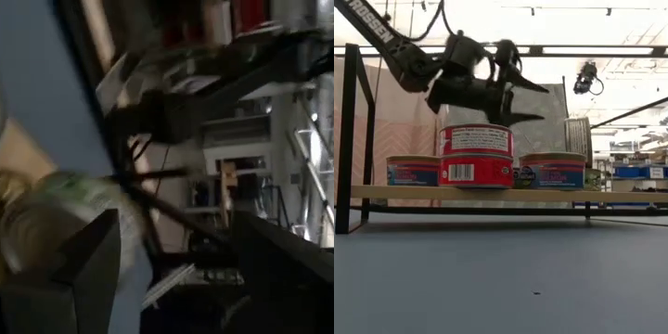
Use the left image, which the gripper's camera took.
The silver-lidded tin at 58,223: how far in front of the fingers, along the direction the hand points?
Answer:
About 42 millimeters.
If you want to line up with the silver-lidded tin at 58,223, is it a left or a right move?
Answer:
Left.
